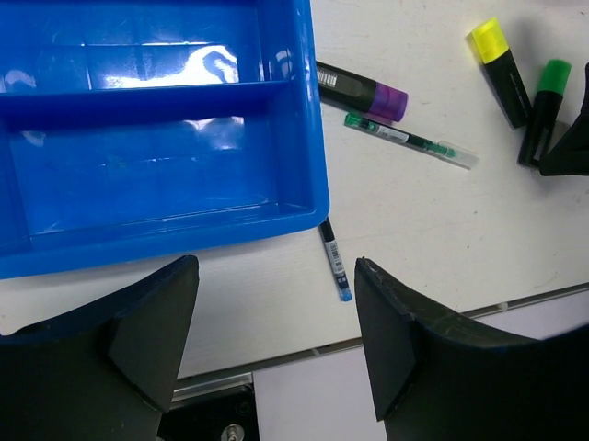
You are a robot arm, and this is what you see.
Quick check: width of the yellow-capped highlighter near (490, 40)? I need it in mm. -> Just about 25 mm.
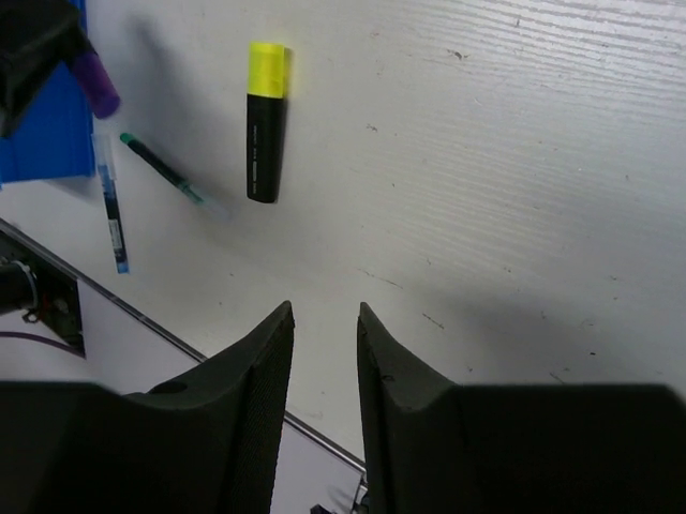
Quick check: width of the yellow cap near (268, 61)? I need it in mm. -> Just about 25 mm.
